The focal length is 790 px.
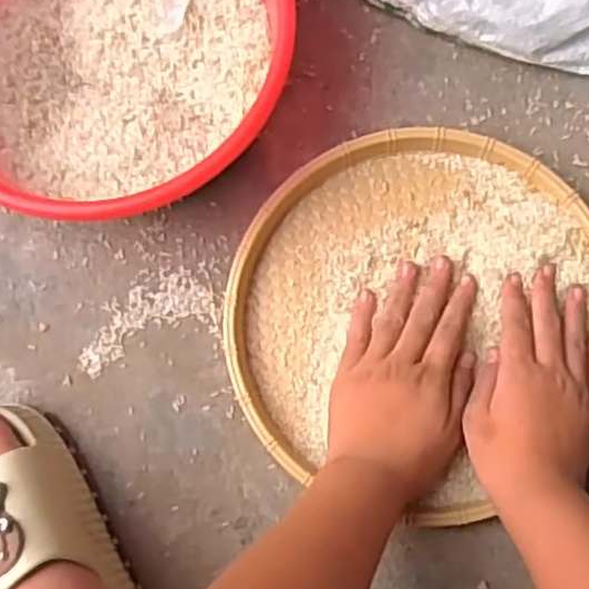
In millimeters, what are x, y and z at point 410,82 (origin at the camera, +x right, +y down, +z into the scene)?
(87, -158, 597)

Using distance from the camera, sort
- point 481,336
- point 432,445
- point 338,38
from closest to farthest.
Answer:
point 432,445, point 481,336, point 338,38

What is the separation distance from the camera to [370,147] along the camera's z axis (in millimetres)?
572

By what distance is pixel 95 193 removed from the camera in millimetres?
552

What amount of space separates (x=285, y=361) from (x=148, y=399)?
10.2 cm

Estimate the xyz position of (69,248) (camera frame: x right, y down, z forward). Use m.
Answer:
(-0.165, -0.033, 0.592)

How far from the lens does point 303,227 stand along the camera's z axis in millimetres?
577

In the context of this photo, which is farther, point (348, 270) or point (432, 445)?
point (348, 270)

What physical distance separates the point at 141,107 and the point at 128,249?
0.10 m

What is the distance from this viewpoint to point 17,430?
20.73 inches

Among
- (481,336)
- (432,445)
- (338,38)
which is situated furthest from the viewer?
(338,38)

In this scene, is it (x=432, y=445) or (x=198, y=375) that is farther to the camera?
(x=198, y=375)

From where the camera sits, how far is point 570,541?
1.313 ft

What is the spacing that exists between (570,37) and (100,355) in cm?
40.2

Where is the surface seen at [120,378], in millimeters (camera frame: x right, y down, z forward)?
(-124, 60, 573)

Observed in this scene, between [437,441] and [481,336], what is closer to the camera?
[437,441]

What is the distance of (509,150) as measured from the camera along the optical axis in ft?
1.84

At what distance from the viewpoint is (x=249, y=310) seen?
0.57m

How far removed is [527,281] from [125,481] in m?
0.31

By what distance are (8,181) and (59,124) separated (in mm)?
59

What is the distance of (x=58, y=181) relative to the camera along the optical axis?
0.56 m

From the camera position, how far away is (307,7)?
60.8 cm

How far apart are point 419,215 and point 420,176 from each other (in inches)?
1.18
